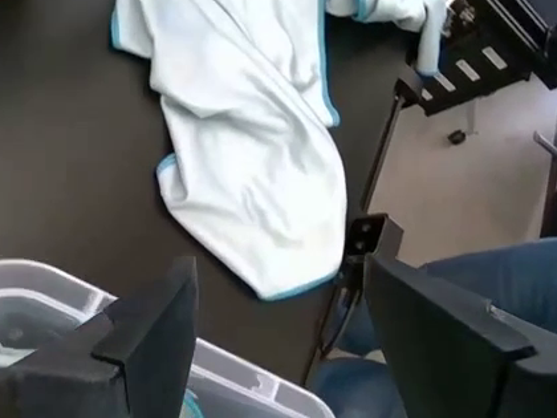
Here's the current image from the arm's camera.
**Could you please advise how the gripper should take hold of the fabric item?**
Pinch an edge or fold gently, then lift slowly.

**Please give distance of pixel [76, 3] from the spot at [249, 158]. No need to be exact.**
183 millimeters or so.

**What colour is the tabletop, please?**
Dark brown or black.

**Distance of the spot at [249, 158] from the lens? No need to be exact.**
Approximately 355 millimeters.

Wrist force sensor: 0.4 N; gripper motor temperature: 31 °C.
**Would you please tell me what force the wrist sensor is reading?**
0.4 N.

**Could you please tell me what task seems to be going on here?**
A gripper seems to be getting ready to pick up or arrange a cloth lying on a table.

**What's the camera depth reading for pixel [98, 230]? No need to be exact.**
306 millimeters or so.

